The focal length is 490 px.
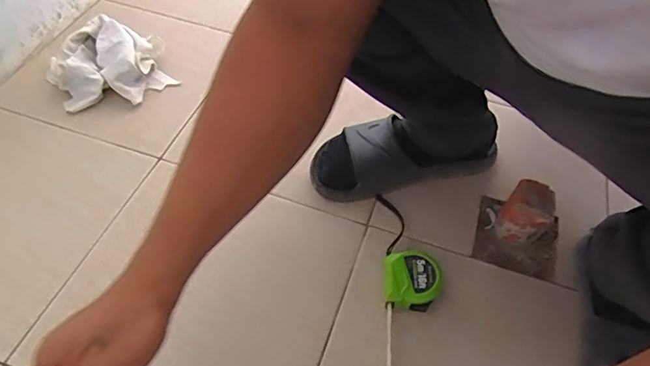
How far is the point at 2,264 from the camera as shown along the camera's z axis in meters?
0.570

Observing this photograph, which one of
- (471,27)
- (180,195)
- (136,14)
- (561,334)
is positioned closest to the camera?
(180,195)

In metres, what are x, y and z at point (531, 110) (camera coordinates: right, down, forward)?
(0.190, -0.067, 0.454)

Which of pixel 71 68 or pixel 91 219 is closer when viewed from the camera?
pixel 91 219

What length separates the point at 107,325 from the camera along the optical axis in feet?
1.101

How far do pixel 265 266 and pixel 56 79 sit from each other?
0.432 m

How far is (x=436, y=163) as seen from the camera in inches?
26.80

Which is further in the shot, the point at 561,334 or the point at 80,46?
the point at 80,46

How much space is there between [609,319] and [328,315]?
0.296m

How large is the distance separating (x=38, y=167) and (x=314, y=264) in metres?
0.387

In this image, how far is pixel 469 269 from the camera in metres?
0.599

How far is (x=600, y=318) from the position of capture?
1.706 ft

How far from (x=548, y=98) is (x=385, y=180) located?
277 mm

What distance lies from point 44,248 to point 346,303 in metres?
0.365

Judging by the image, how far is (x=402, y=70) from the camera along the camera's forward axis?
0.538 m

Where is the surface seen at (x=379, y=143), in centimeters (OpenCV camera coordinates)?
(7.2, -5.2, 65.2)

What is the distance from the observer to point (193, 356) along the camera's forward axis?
1.651ft

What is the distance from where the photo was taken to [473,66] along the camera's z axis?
0.478 meters

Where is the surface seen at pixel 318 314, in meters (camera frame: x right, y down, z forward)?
(-0.008, 0.149, 0.558)

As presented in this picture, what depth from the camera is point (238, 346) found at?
52.3cm

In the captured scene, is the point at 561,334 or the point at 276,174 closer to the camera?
the point at 276,174

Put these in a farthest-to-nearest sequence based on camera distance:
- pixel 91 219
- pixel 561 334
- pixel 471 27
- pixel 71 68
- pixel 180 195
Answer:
pixel 71 68, pixel 91 219, pixel 561 334, pixel 471 27, pixel 180 195

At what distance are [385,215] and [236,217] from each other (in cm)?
28.2
